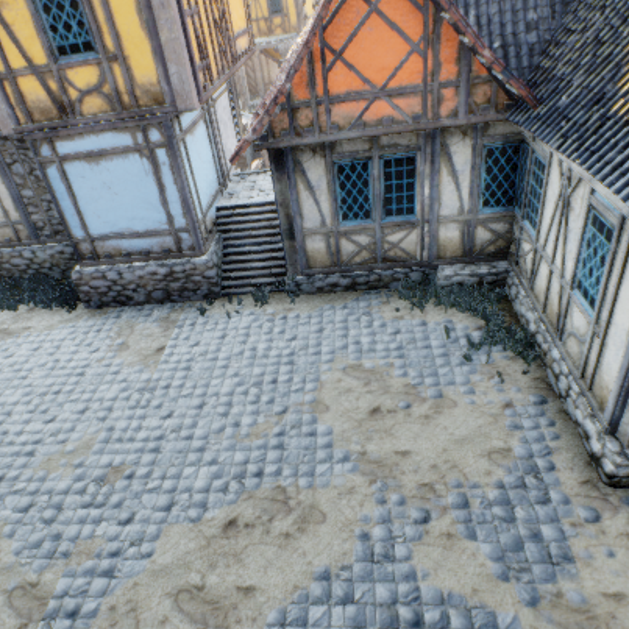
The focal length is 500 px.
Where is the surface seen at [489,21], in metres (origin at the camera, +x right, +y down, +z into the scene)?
(2.93, -4.97, 8.89)

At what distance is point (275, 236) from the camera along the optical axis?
11.9 meters

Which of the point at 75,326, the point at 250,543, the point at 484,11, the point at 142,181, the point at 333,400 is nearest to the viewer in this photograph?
the point at 250,543

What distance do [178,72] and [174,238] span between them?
3.28 m

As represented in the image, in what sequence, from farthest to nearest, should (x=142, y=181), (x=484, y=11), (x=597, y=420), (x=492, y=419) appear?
1. (x=142, y=181)
2. (x=484, y=11)
3. (x=492, y=419)
4. (x=597, y=420)

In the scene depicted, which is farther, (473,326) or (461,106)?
(473,326)

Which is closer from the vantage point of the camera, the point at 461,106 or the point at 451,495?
the point at 451,495

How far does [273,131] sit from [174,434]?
5476 mm

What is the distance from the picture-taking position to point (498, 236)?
10.3 m

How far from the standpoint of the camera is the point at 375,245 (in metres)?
10.6

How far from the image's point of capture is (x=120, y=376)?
939 cm

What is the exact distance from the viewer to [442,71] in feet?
27.2

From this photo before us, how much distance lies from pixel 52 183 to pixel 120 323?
3.26 m

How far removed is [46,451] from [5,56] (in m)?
7.19

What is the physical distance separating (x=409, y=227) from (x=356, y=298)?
182 centimetres

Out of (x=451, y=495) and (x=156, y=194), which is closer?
(x=451, y=495)

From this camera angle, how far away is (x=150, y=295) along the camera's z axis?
11417mm

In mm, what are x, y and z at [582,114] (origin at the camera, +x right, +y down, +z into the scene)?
(3391, -2530, 6704)

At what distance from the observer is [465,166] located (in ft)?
31.5

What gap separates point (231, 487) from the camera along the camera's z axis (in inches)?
275

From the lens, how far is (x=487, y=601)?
5.43 m

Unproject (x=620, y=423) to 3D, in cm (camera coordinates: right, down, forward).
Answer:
(385, 140, 654)

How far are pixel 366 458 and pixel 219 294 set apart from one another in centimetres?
570
